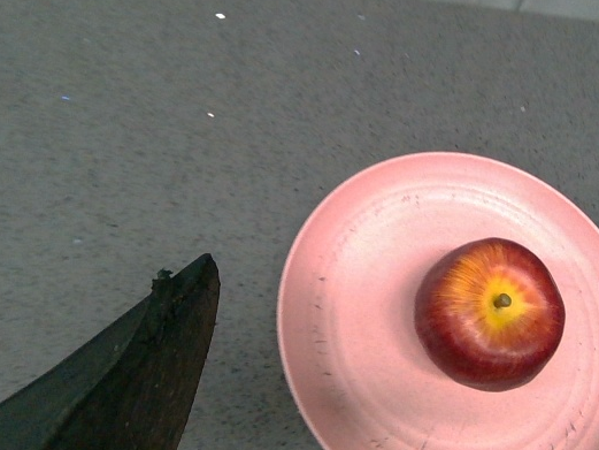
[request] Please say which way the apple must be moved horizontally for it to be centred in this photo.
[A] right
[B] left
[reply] [B]
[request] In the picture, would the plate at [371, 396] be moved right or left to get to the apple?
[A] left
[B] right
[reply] [B]
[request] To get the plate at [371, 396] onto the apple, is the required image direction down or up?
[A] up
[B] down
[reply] [A]
